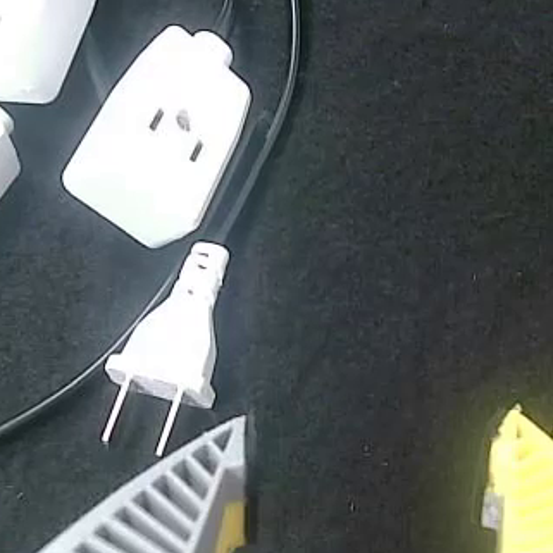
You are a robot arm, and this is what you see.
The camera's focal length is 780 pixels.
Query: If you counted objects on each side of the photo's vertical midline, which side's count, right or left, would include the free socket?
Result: Left.
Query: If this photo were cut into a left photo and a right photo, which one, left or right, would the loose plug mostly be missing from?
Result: Right.
